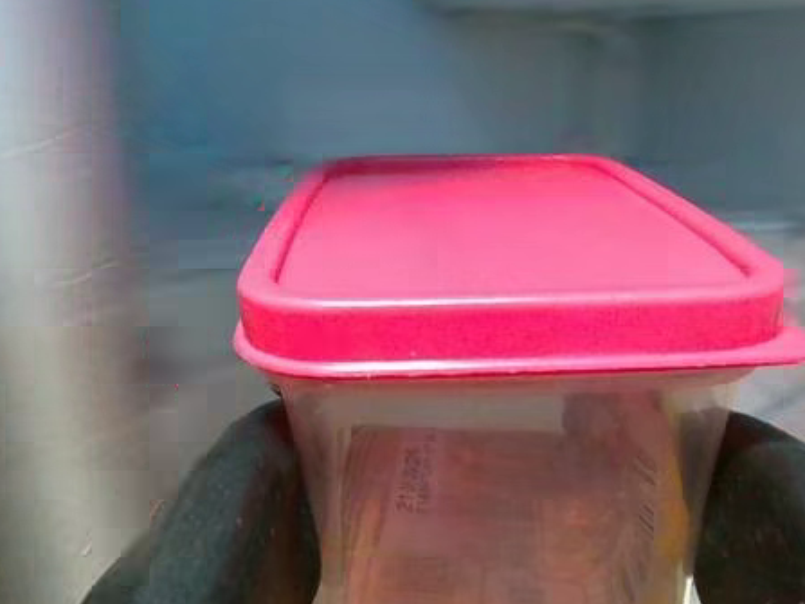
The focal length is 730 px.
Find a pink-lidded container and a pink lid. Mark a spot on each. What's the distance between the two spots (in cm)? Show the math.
Pink-lidded container: pixel (506, 345), depth: about 7.3 cm
Pink lid: pixel (398, 265), depth: about 8.5 cm
Gap in the image plane: about 1.5 cm
Depth gap = 8.5 - 7.3 = 1.2 cm
Distance = sqrt(gap in the image plane^2 + depth gap^2) = sqrt(1.5^2 + 1.2^2) = 1.9 cm
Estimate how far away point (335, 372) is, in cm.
7.4
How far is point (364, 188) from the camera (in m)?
0.130
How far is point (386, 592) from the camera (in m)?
0.102
